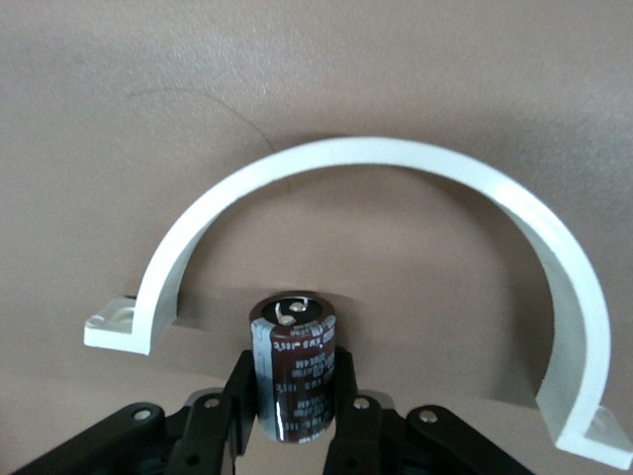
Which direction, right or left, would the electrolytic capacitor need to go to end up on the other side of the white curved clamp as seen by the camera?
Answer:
Right
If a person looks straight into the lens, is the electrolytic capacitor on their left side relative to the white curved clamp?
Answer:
No
